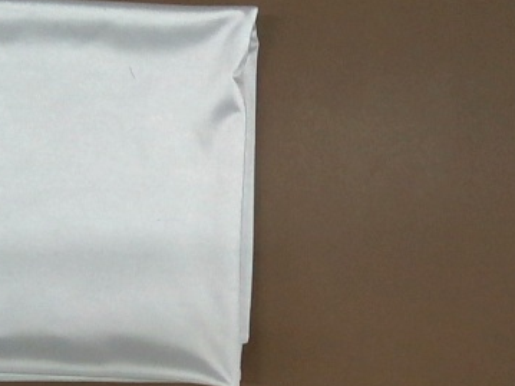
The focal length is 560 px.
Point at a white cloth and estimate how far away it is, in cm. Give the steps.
Pixel: (38, 161)
Opposite edges: (29, 380), (39, 1)
Size in the image = sqrt((39 - 29)^2 + (380 - 1)^2) = 379 px
Real size: about 34.5 cm
Distance from the camera = focal length * real size / size in the image = 560 * 34.5 / 379 = 51.0 cm
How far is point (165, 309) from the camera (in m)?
0.519
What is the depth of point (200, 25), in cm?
49.4
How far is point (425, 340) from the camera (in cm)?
54.3
